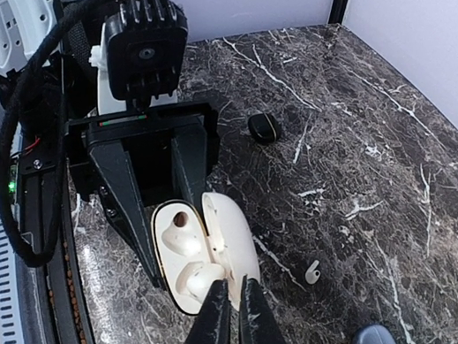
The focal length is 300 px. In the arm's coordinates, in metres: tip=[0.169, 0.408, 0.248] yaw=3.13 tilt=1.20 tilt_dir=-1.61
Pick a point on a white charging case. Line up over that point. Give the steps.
White charging case: at (198, 256)
Going straight down, the gripper lands at: (216, 343)
Error right in the picture: about -0.013 m
Error up in the picture: about 0.021 m
Picture right, in the arm's axes = (cos(yaw), sin(yaw)) = (cos(3.13), sin(3.13)) = (-1.000, 0.012)
Picture up, in the arm's axes = (-sin(yaw), cos(yaw)) = (-0.012, -1.000)
Move = error right * picture right + error up * picture up = -0.013 * (-1.000, 0.012) + 0.021 * (-0.012, -1.000) = (0.013, -0.021) m
New position = tip + move = (0.169, 0.408) + (0.013, -0.021) = (0.182, 0.387) m
Distance to move = sqrt(0.013^2 + (-0.021)^2) = 0.025 m
Already lined up (within 0.02 m)? 0.025 >= 0.02, so no
